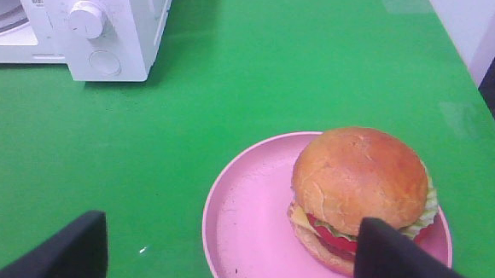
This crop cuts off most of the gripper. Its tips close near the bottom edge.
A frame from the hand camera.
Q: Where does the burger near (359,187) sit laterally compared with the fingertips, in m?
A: 0.089 to the right
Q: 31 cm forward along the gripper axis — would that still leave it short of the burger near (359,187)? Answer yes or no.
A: No.
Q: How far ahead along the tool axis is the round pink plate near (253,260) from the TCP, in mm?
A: 210
